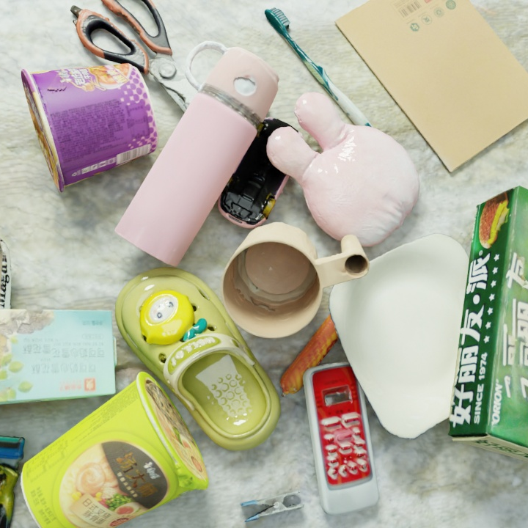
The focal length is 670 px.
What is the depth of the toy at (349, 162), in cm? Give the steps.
Edge pixels: (273, 131), (399, 227)
Physical size across the view ≈ 15.4 cm
Size in the image = √((399 − 273)² + (227 − 131)²) = 158 px
Depth = focal length × physical size ÷ size in the image = 670 × 15.4 ÷ 158 = 65.3 cm
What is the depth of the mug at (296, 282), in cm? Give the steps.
Edge pixels: (223, 274), (366, 274)
Physical size across the view ≈ 12.7 cm
Size in the image = 366 − 223 = 143 px
Depth = focal length × physical size ÷ size in the image = 670 × 12.7 ÷ 143 = 59.5 cm
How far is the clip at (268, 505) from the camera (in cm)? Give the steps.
Edge pixels: (242, 512), (300, 499)
Physical size across the view ≈ 5.4 cm
Size in the image = √((300 − 242)² + (512 − 499)²) = 59 px
Depth = focal length × physical size ÷ size in the image = 670 × 5.4 ÷ 59 = 61.3 cm
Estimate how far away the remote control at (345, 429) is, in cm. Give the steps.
Edge pixels: (330, 363), (352, 512)
Physical size across the view ≈ 13.8 cm
Size in the image = √((352 − 330)² + (512 − 363)²) = 151 px
Depth = focal length × physical size ÷ size in the image = 670 × 13.8 ÷ 151 = 61.2 cm
